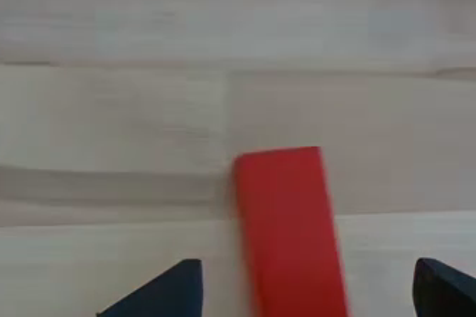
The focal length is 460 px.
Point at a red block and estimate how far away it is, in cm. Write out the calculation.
Location: (296, 283)
Edges: (252, 295), (344, 280)
Size in pixels = sqrt((344 - 252)^2 + (295 - 280)^2) = 93 px
Actual size ≈ 2.7 cm
Distance from the camera = focal length * actual size / size in pixels = 460 * 2.7 / 93 = 13.4 cm
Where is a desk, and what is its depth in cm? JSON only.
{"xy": [14, 113], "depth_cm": 12.5}
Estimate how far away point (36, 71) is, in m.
0.13
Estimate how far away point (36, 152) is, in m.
0.12
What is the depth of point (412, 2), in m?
0.17
